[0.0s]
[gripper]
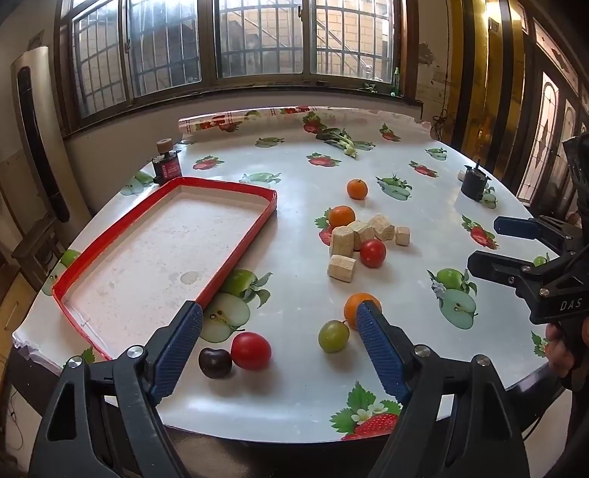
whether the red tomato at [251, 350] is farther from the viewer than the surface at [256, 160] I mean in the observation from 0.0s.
No
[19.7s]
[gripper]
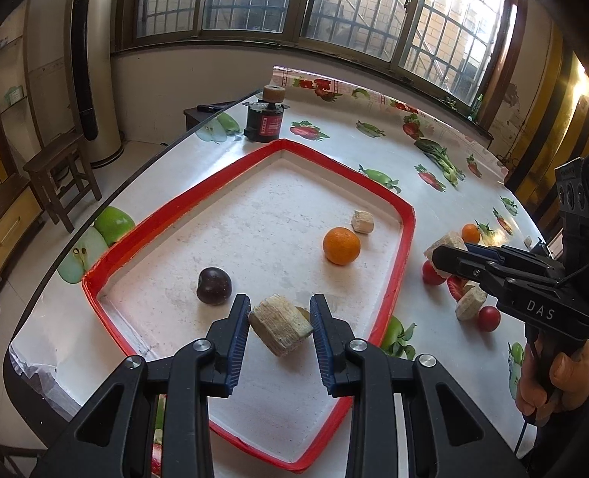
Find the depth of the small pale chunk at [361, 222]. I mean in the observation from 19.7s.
24.2 cm
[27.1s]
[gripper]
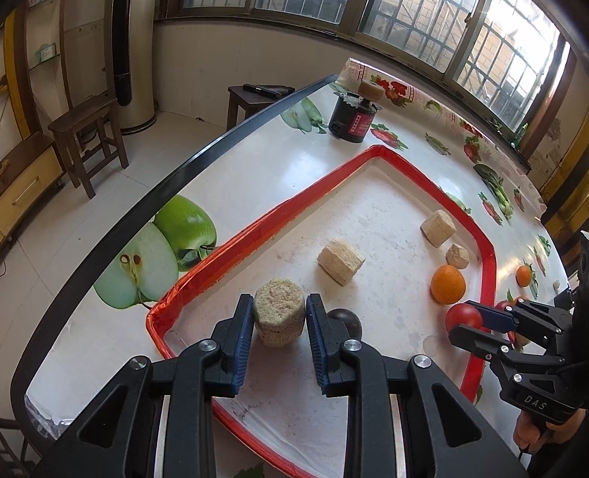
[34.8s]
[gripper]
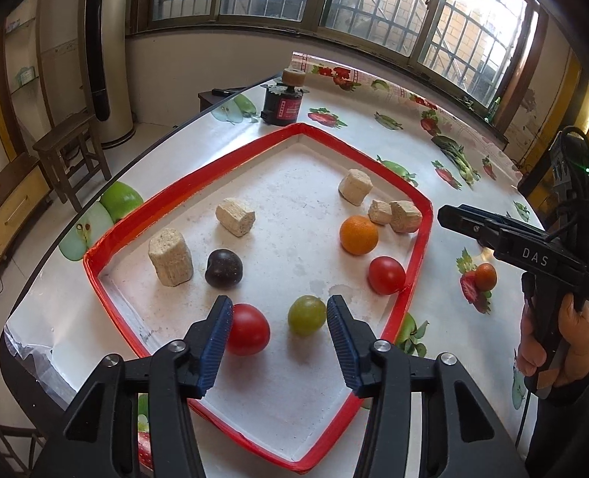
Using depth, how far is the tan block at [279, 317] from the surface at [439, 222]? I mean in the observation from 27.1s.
19.1 cm
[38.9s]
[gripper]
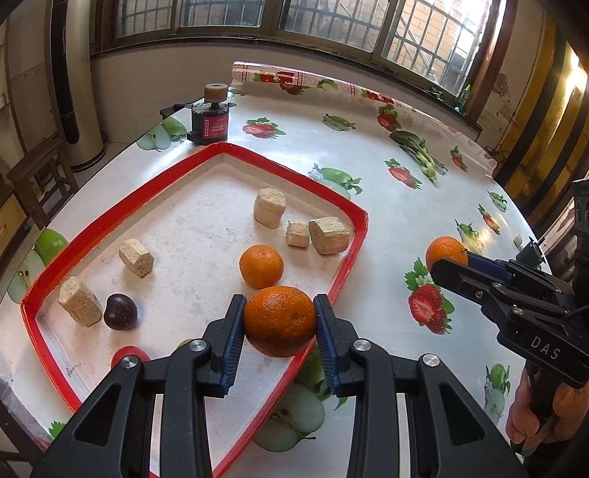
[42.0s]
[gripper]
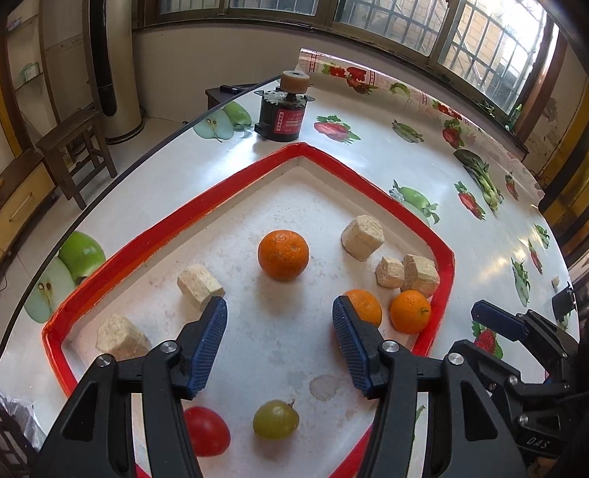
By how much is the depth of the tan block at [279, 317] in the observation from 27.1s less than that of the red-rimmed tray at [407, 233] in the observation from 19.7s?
14.8 cm
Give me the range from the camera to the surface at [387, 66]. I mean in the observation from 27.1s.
93.1 cm
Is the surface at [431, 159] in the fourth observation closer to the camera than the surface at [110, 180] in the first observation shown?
Yes
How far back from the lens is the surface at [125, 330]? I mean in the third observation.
10.0 cm
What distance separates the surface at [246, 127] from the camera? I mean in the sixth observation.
28.7 cm
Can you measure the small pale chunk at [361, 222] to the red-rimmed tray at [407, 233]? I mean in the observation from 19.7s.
6.2 cm
